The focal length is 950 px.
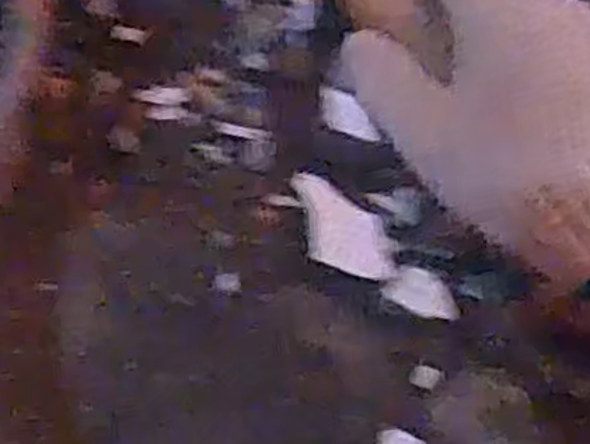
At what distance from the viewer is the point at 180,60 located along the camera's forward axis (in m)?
0.616

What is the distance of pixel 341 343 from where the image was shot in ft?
1.877

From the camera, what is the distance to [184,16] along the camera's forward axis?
2.033ft

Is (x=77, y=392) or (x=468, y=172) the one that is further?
(x=77, y=392)

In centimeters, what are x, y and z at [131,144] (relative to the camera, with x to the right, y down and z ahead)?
(-10.5, -4.9, 60.2)

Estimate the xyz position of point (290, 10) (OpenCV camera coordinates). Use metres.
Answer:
(-0.003, -0.133, 0.606)

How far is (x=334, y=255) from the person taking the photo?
0.573 m

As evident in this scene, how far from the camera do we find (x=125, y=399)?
575 mm

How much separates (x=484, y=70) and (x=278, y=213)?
9.07 inches

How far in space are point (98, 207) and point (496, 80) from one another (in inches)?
11.73

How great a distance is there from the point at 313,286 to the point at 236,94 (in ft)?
0.438

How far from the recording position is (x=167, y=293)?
58.4 cm

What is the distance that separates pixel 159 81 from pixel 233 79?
4.9 centimetres

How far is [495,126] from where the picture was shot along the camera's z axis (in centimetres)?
36.7

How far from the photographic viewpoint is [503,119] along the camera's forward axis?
36.5 cm

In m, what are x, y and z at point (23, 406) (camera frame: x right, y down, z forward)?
(-0.167, 0.114, 0.566)

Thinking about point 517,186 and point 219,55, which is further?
point 219,55

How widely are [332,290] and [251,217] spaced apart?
0.067m

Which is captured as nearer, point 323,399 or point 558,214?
point 558,214

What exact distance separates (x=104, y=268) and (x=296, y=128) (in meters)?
0.147

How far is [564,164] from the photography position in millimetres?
352
